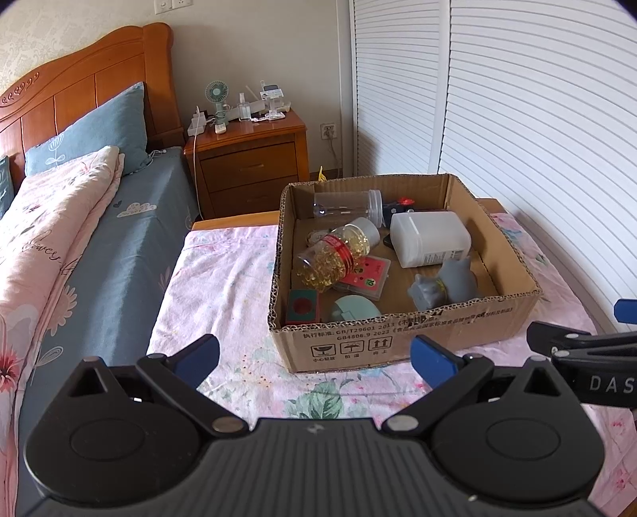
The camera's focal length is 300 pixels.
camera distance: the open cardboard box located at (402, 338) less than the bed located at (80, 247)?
Yep.

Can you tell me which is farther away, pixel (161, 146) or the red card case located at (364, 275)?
Probably pixel (161, 146).

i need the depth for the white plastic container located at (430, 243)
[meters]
0.305 metres from the camera.

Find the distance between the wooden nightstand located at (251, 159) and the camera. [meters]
About 1.063 metres from the camera.

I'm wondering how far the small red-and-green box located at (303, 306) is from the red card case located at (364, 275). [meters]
That's roughly 0.095 metres.

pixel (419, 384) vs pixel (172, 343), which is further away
It would be pixel (172, 343).

